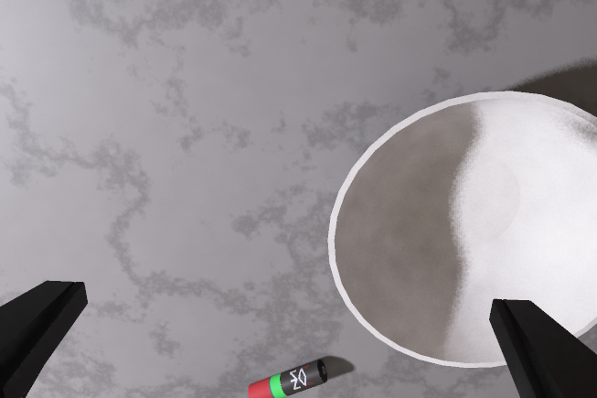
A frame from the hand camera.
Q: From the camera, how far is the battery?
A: 31.1 cm
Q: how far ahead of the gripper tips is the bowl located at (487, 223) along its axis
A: 13.4 cm
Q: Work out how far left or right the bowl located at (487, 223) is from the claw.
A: 9.6 cm right
